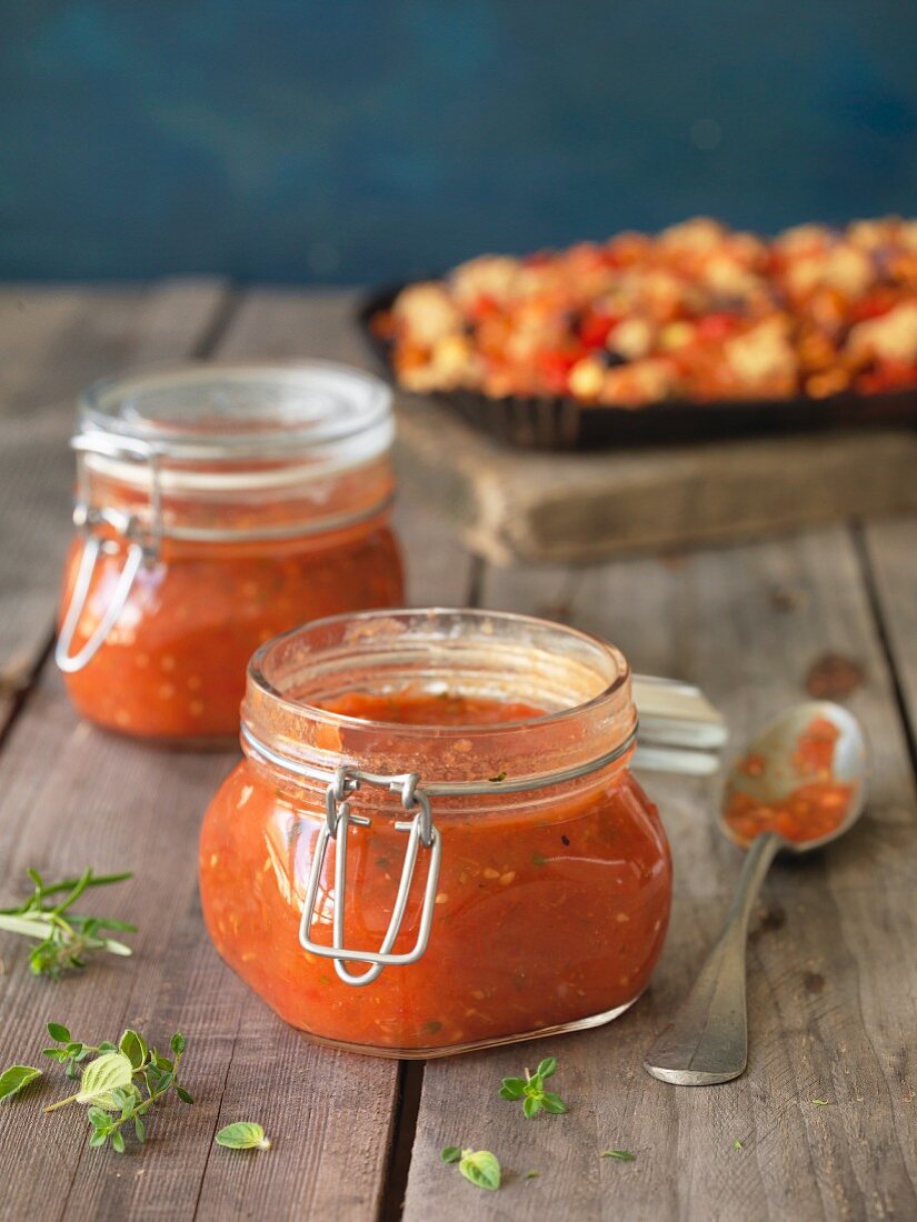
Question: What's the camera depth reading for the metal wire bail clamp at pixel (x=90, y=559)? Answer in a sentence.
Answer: The metal wire bail clamp at pixel (x=90, y=559) lies at roughly 741 millimetres from the camera.

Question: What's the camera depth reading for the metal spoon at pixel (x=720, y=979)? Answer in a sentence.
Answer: The metal spoon at pixel (x=720, y=979) lies at roughly 600 millimetres from the camera.

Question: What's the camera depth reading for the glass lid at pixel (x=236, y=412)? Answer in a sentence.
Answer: The glass lid at pixel (x=236, y=412) lies at roughly 766 millimetres from the camera.

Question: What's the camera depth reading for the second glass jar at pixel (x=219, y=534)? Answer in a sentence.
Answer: The second glass jar at pixel (x=219, y=534) lies at roughly 724 millimetres from the camera.

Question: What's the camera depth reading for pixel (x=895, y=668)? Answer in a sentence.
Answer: Pixel (x=895, y=668) lies at roughly 809 millimetres from the camera.

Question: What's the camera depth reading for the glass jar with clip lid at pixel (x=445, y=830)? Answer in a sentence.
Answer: The glass jar with clip lid at pixel (x=445, y=830) lies at roughly 572 millimetres from the camera.

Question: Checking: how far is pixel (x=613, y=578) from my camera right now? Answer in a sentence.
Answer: The camera sees pixel (x=613, y=578) at a depth of 909 millimetres.

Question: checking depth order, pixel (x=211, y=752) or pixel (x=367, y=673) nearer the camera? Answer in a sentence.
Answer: Pixel (x=211, y=752) and pixel (x=367, y=673) differ in depth, and the closer of them is pixel (x=367, y=673).

